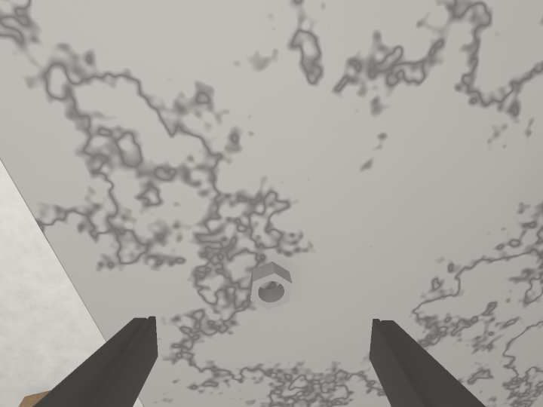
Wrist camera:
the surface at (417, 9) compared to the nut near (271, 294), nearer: surface at (417, 9)
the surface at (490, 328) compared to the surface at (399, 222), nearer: surface at (399, 222)
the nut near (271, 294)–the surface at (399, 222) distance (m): 0.074
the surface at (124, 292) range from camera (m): 0.159
